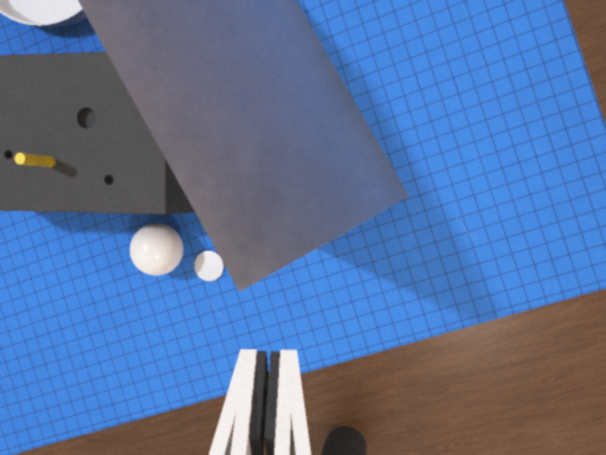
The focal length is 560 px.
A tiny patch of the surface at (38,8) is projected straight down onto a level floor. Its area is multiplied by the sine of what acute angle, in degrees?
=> 90
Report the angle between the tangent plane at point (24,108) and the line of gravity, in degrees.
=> 90
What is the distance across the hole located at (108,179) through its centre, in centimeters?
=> 0.5
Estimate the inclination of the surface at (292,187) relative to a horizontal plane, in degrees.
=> 68
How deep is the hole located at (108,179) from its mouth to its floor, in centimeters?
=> 0.5
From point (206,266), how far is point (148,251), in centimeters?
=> 4.0
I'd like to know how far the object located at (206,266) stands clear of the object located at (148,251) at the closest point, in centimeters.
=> 0.9
